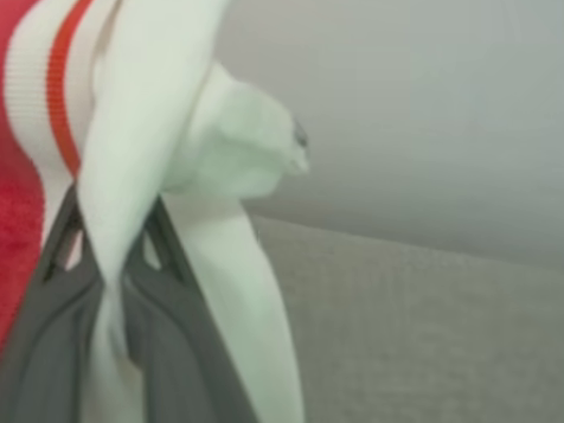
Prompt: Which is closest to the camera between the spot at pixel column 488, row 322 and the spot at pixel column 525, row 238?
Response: Checking the spot at pixel column 488, row 322 against the spot at pixel column 525, row 238, the one with less depth is the spot at pixel column 488, row 322.

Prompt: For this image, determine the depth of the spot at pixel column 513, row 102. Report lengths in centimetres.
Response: From where the picture was taken, the spot at pixel column 513, row 102 is about 40.0 centimetres away.

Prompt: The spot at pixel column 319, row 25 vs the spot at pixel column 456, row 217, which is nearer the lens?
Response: Between the spot at pixel column 319, row 25 and the spot at pixel column 456, row 217, the one more in the foreground is the spot at pixel column 319, row 25.

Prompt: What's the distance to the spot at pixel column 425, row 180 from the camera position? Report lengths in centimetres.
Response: The camera is separated from the spot at pixel column 425, row 180 by 44.8 centimetres.

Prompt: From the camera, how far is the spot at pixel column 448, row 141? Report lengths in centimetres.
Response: Measured from the camera, the spot at pixel column 448, row 141 is 42.2 centimetres away.

